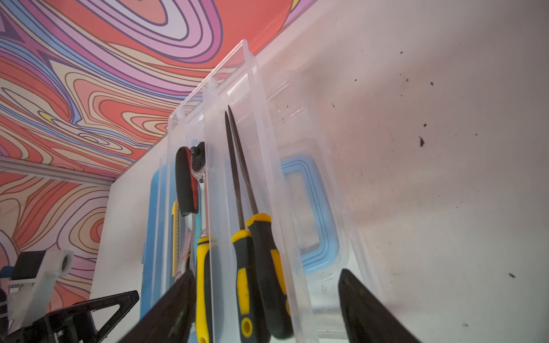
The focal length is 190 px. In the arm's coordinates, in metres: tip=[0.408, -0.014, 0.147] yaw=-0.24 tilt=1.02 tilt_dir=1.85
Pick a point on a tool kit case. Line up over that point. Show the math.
Tool kit case: at (298, 139)
Spot straight below the gripper: (274, 278)
Offset right in the image ≈ -0.038 m (as if seen from straight overhead; perspective puts the point's pixel right of the landing spot)
Offset up in the image ≈ 0.144 m
Image right, in the arm's axes = (cos(yaw), sin(yaw)) = (cos(-0.24), sin(-0.24)) = (0.971, -0.238)
Image up, in the arm's axes = (-sin(yaw), cos(yaw)) = (0.238, 0.971)
Move = offset right × image right + offset up × image up = -0.038 × (0.971, -0.238) + 0.144 × (0.238, 0.971) = (-0.003, 0.149) m
New position = tip + move = (0.408, -0.014) + (-0.003, 0.149) = (0.405, 0.135) m
Length of the move = √((-0.003)² + 0.149²) = 0.149 m
Lined up before moving (within 0.02 m)? 0.149 ≥ 0.02, so no
